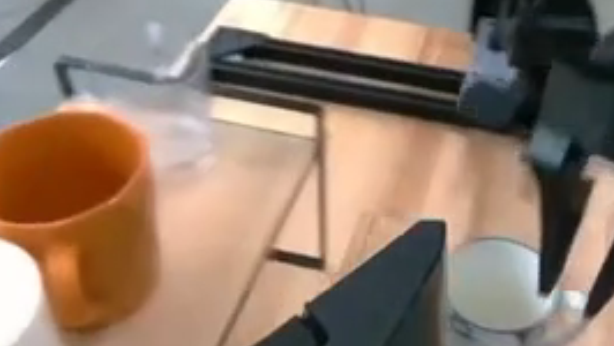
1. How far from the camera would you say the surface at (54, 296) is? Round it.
Its depth is about 41 centimeters.
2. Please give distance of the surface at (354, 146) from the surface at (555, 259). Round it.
It's about 40 centimeters.
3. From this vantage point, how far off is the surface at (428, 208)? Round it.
It's roughly 72 centimeters from the lens.
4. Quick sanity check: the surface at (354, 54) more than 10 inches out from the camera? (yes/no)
Yes.
